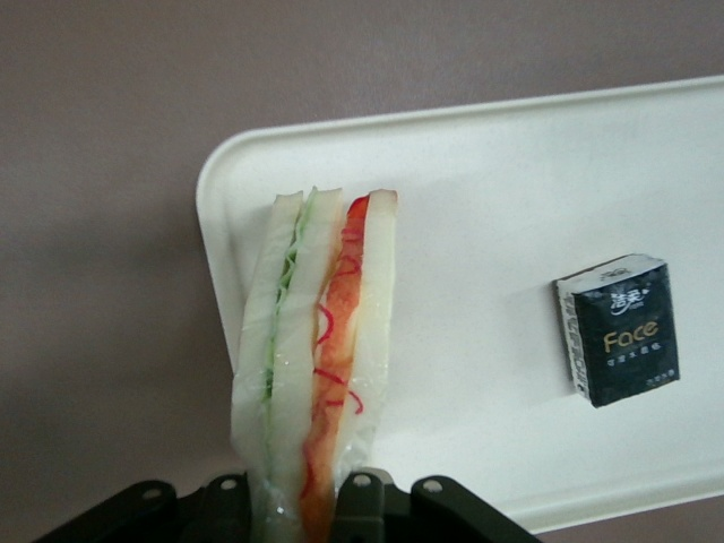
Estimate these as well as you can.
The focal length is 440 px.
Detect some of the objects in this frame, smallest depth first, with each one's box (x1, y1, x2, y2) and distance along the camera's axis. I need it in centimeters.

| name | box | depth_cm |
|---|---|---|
| black tissue pack | [555, 255, 680, 407] | 22.6 |
| white tray | [197, 77, 724, 532] | 24.0 |

